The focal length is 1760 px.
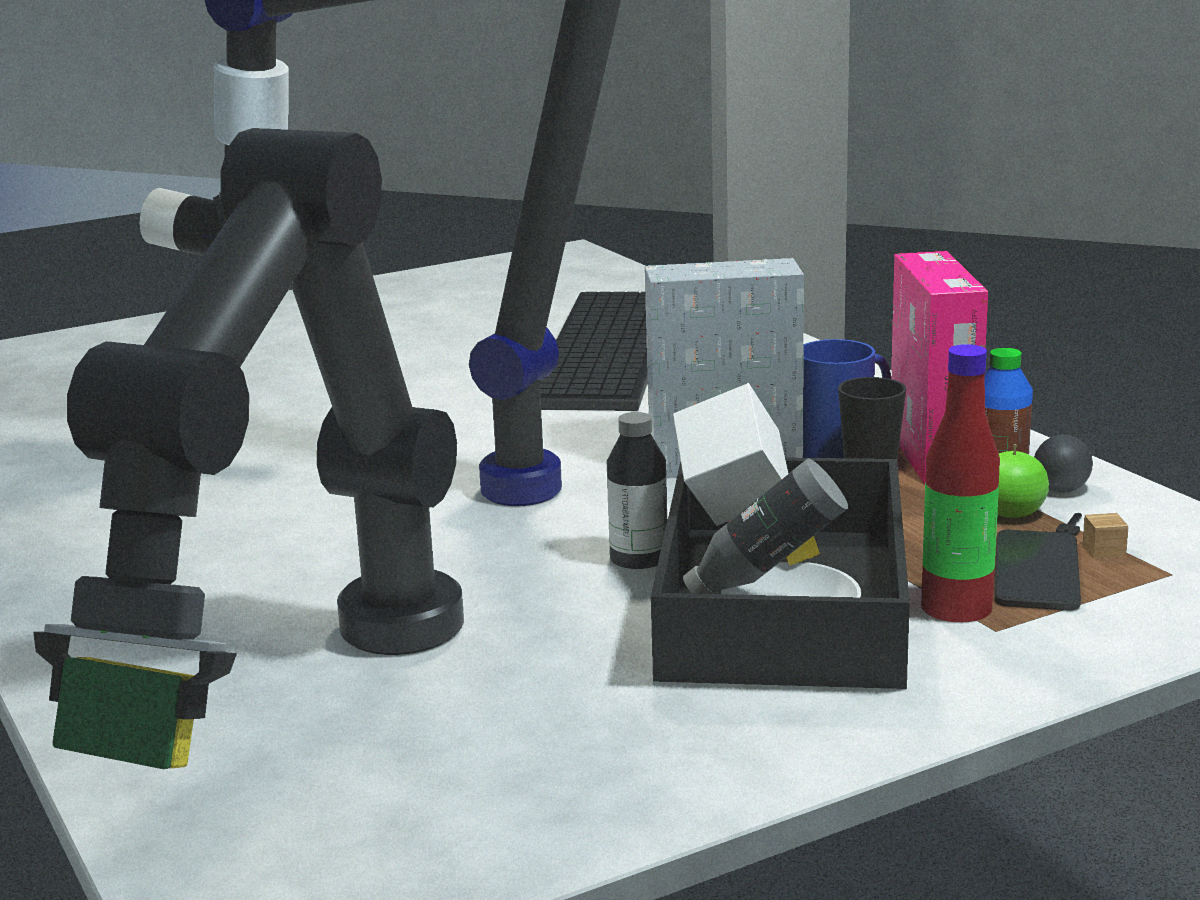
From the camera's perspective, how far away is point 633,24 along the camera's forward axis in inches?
212.39

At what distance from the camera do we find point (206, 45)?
19.916 feet

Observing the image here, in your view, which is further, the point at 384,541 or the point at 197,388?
the point at 384,541

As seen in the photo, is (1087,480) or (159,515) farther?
(1087,480)

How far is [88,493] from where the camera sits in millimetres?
1824

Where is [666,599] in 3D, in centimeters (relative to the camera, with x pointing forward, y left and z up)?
(138.0, -5.2, -11.7)

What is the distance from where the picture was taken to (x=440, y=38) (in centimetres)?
568.6

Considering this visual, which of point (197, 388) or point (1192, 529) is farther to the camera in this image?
point (1192, 529)

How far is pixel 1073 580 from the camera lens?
60.36 inches

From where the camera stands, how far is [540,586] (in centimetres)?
158.0

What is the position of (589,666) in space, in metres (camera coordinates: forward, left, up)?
(1.436, 0.009, -0.176)

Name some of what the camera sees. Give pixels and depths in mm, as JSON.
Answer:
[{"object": "phone", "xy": [1037, 570], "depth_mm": 1554}]

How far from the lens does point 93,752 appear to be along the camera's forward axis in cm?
114.7

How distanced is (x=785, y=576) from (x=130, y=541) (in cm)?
61.4

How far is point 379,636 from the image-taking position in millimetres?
1458

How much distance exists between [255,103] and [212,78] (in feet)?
15.008

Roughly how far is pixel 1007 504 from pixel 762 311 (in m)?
0.306

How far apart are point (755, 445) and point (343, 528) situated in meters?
0.448
